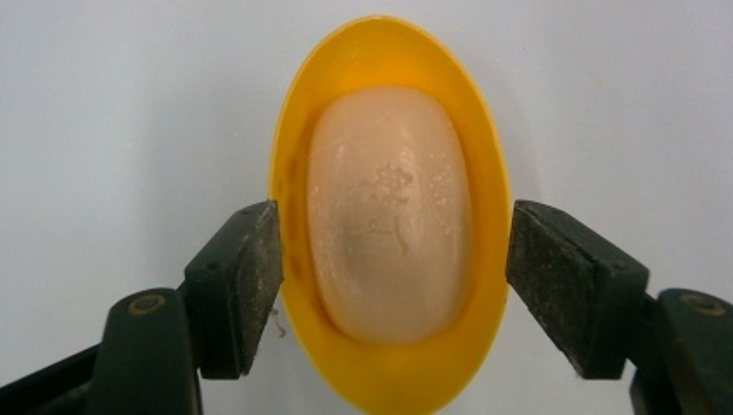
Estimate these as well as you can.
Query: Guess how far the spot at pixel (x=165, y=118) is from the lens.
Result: About 17.8cm
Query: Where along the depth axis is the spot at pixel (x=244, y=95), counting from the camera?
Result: About 17.8cm
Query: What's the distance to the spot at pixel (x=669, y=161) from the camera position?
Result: About 17.1cm
